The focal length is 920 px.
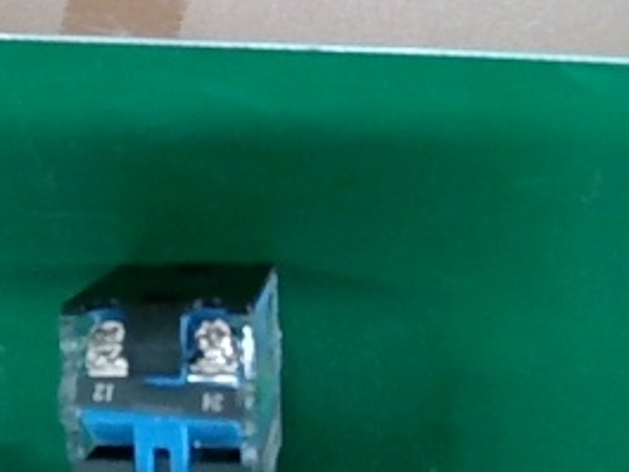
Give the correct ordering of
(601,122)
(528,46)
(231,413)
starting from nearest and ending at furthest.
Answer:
1. (231,413)
2. (601,122)
3. (528,46)

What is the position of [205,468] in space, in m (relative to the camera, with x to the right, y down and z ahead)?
(-0.016, 0.035, 0.138)

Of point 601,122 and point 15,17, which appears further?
point 15,17

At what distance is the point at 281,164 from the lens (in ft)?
0.52

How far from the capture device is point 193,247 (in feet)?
0.53

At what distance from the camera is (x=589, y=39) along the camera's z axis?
0.22m

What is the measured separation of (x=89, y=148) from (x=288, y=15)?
81 mm

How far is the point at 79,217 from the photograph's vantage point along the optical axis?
0.532 feet

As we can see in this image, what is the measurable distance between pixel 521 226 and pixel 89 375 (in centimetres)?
7.6

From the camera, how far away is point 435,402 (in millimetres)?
167

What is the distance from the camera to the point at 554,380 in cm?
16.5

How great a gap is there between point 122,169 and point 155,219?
11 mm

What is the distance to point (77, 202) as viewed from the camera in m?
0.16

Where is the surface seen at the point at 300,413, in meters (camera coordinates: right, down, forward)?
(-0.003, 0.032, 0.169)

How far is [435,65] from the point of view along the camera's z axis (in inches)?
6.07

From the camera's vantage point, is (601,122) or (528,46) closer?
(601,122)

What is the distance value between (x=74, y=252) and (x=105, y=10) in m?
0.09

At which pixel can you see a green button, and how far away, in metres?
(174, 435), 0.136 metres
